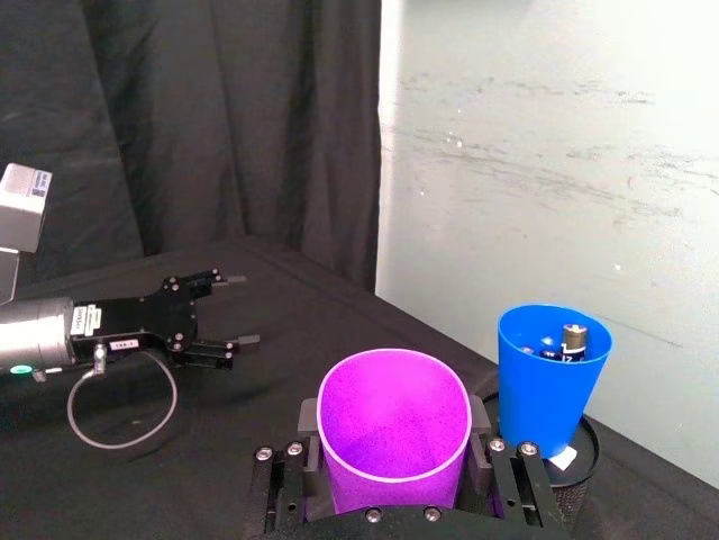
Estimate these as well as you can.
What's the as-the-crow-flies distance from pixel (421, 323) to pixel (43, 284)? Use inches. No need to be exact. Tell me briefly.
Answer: The estimated distance from pixel (43, 284) to pixel (421, 323) is 24 inches.
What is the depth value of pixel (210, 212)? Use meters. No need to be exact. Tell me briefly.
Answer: Seen from the camera, pixel (210, 212) lies at a depth of 0.86 meters.
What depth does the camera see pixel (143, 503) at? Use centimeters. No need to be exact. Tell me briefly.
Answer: Looking through the camera, pixel (143, 503) is about 35 centimeters away.
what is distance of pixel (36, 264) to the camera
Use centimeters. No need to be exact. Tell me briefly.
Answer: From where the picture was taken, pixel (36, 264) is about 73 centimeters away.
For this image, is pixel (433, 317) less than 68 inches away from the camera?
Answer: yes
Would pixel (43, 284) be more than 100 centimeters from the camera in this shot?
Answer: no
